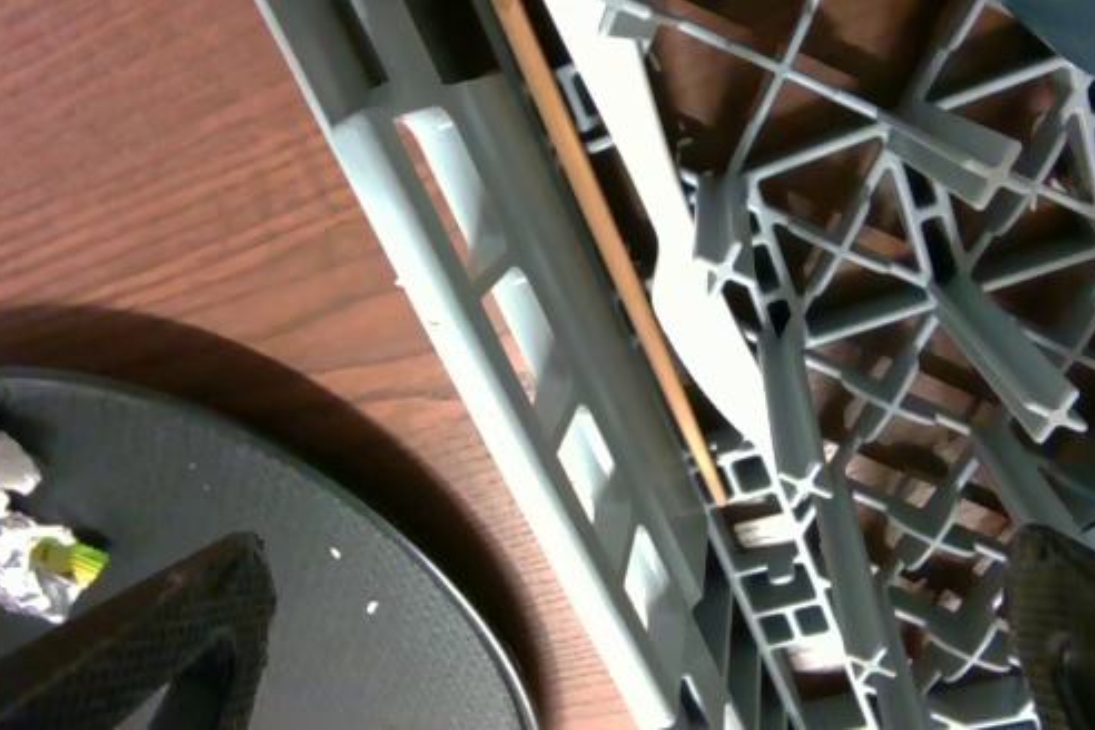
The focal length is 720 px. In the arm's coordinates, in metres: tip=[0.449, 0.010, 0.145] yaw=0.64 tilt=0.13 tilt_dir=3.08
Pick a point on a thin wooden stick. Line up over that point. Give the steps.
Thin wooden stick: pixel (564, 132)
Where the gripper would land: (684, 304)
Offset right in the picture ≈ -0.036 m
Offset up in the picture ≈ 0.048 m
Picture right, in the arm's axes = (cos(yaw), sin(yaw)) = (cos(0.64), sin(0.64)) = (0.802, 0.597)
Picture up, in the arm's axes = (-sin(yaw), cos(yaw)) = (-0.597, 0.802)
Move = offset right * picture right + offset up * picture up = -0.036 * (0.802, 0.597) + 0.048 * (-0.597, 0.802) = (-0.058, 0.017) m
New position = tip + move = (0.449, 0.010) + (-0.058, 0.017) = (0.391, 0.027) m
Distance to move = sqrt((-0.058)^2 + 0.017^2) = 0.060 m
Lined up to begin with (within 0.02 m)? 0.060 >= 0.02, so no
